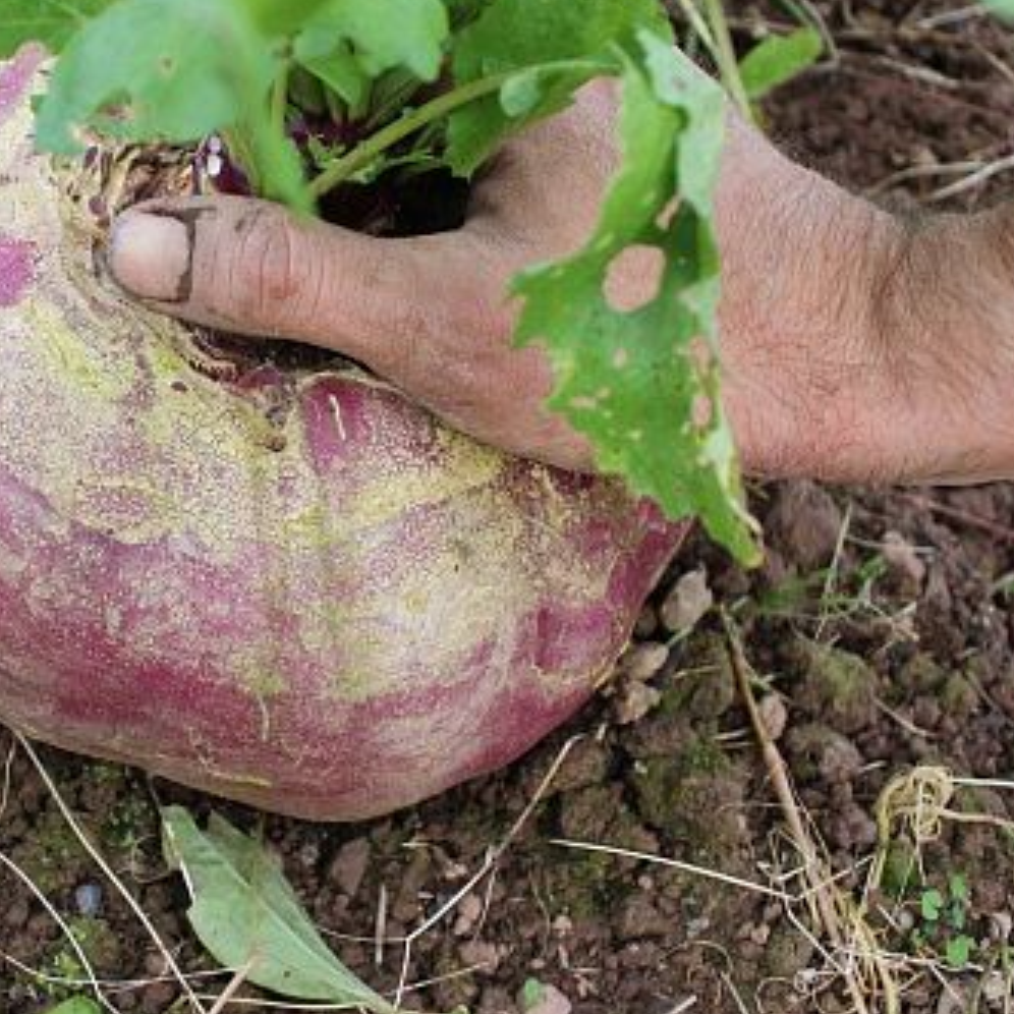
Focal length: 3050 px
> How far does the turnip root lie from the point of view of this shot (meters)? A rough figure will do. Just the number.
0.73
